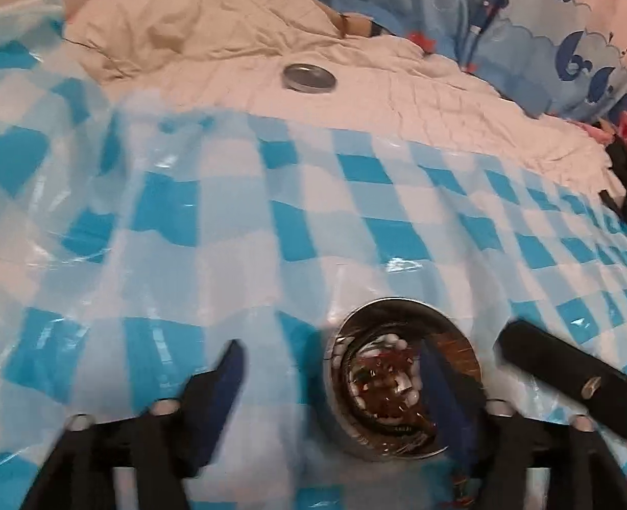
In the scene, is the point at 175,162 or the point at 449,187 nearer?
the point at 175,162

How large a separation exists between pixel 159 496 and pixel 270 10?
86.2 cm

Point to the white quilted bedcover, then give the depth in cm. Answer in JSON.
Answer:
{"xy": [383, 80], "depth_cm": 54.6}

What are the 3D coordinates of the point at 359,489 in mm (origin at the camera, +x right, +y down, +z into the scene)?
(25, 134, 143)

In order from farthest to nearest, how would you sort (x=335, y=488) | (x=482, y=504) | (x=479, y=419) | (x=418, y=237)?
(x=418, y=237) → (x=335, y=488) → (x=479, y=419) → (x=482, y=504)

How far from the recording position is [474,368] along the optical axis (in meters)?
0.16

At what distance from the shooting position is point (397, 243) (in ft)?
0.86

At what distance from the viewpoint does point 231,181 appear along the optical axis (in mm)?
218

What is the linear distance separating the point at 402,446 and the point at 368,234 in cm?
17.0

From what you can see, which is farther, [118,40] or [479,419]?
[118,40]

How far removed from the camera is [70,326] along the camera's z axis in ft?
0.47

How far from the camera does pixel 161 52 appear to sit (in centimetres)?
43.1

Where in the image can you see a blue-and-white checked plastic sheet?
(279, 238)

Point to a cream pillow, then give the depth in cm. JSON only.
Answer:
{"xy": [189, 13], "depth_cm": 43.5}

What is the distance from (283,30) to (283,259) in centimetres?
62.5

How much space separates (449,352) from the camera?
172mm

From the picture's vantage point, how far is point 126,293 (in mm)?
148

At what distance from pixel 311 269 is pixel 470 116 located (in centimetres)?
55.3

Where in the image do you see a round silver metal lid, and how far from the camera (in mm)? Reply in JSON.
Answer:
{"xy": [308, 78], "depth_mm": 481}

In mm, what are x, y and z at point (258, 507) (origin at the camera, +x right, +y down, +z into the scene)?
(-30, 126, 119)

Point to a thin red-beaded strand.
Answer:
(457, 493)

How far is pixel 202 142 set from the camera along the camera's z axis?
0.23 meters

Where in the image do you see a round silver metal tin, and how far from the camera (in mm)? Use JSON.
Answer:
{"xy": [403, 380], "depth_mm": 165}
